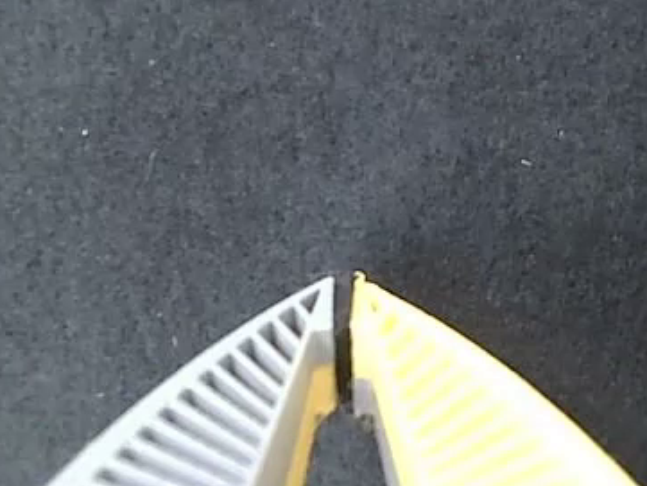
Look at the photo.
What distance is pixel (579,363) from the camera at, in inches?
5.1 in

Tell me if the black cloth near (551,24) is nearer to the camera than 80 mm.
no

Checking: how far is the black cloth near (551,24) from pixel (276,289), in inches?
2.5 in

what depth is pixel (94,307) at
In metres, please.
0.143 m

